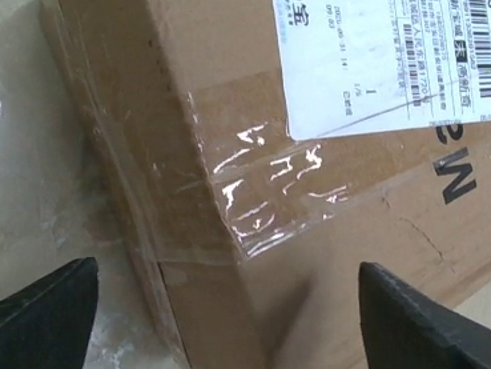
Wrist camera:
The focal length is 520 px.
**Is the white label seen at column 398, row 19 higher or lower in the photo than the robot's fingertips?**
higher

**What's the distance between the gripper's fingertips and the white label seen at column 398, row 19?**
about 11.2 centimetres

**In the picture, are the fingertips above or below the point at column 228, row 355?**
above

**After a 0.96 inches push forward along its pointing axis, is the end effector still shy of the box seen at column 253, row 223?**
no

